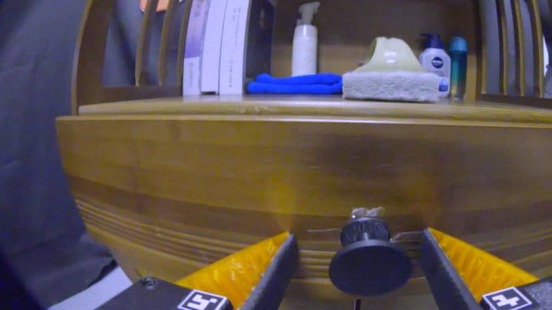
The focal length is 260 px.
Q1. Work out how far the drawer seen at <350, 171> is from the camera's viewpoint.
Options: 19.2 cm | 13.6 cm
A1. 13.6 cm

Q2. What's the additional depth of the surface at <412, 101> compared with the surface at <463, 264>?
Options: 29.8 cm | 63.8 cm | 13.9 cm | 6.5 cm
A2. 6.5 cm

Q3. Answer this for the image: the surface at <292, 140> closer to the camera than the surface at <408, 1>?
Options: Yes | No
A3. Yes

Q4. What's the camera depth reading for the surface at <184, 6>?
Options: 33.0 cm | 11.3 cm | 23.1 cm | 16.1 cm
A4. 33.0 cm

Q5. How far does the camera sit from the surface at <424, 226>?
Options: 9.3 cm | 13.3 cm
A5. 13.3 cm

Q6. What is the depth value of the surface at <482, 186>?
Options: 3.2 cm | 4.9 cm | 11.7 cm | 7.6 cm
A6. 11.7 cm

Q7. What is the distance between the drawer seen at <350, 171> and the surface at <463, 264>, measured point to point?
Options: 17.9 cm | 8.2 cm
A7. 8.2 cm

